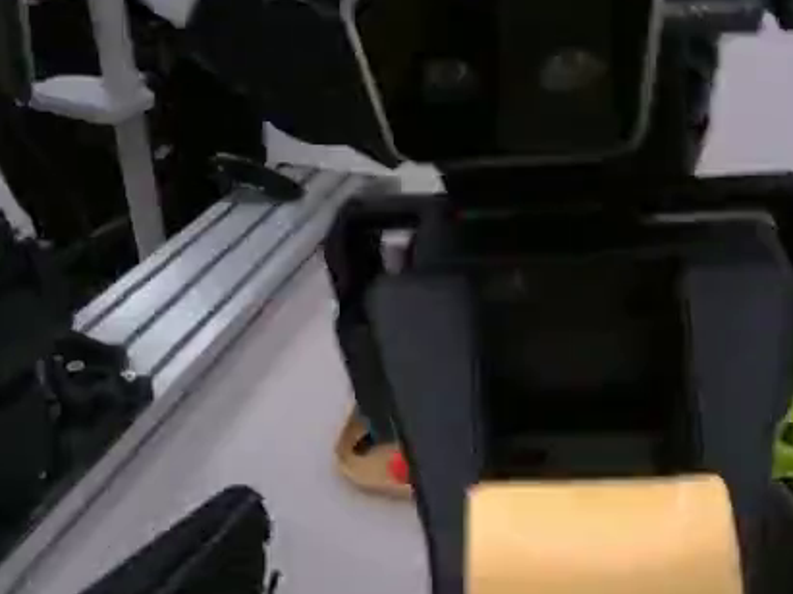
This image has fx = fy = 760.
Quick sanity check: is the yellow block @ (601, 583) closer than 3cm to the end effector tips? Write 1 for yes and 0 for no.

1

